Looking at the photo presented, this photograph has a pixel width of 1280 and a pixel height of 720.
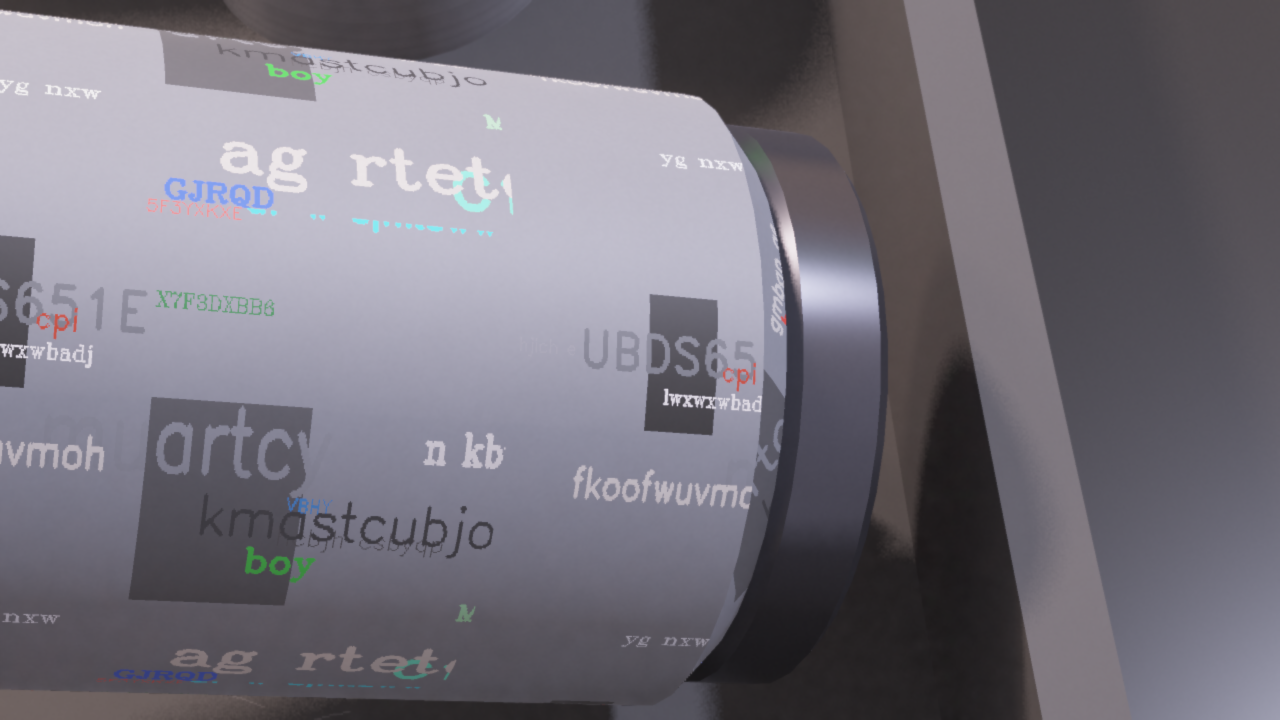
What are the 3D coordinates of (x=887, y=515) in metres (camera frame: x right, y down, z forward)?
(0.045, 0.028, 0.373)

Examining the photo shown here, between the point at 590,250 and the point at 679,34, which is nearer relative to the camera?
the point at 590,250

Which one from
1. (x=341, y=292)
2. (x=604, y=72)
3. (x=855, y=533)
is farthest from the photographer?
(x=604, y=72)

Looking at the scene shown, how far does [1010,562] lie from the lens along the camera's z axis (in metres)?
0.287

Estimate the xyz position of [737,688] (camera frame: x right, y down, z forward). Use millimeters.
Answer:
(17, 57, 354)

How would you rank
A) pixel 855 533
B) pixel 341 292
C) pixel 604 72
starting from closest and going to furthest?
pixel 341 292 → pixel 855 533 → pixel 604 72

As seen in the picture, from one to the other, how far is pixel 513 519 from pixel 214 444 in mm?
38

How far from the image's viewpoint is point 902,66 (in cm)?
35.2

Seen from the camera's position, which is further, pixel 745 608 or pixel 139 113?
pixel 745 608

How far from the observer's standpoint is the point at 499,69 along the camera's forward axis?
1.428ft

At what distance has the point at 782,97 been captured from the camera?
0.430 meters

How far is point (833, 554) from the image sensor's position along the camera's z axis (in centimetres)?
27.3

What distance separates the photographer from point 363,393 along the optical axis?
0.245 m

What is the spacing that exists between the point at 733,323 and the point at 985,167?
8.2cm

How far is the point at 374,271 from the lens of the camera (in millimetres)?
247

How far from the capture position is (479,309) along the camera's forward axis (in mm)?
251

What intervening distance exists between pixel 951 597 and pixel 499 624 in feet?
0.326

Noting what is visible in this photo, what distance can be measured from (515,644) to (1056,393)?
0.091 m

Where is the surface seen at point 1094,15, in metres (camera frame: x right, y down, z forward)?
(0.099, -0.075, 0.448)

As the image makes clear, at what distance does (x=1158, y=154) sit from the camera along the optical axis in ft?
1.395

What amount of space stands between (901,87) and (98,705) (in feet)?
0.572

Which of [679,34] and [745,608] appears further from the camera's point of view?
[679,34]
